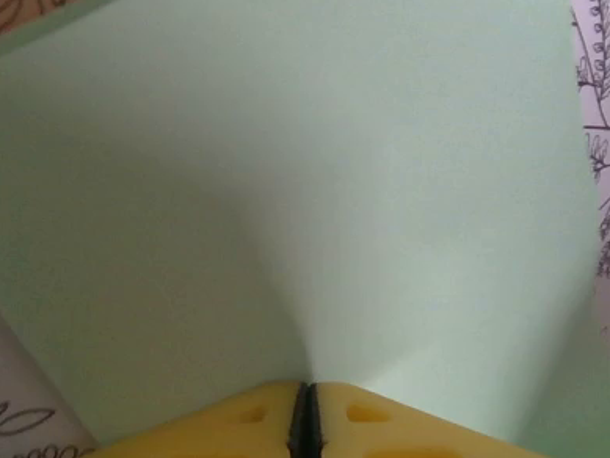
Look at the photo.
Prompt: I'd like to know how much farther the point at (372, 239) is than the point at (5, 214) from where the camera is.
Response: 3.2cm.

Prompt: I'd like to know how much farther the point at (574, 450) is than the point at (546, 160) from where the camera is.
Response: 5.2cm.

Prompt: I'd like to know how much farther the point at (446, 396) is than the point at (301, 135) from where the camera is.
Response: 4.1cm.

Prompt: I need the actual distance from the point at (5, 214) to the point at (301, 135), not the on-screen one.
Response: 3.6cm.

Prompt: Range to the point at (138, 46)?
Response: 6.2cm.

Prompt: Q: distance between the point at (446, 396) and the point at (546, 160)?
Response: 4.8cm.

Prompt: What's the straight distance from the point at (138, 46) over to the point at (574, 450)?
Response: 15.6cm.

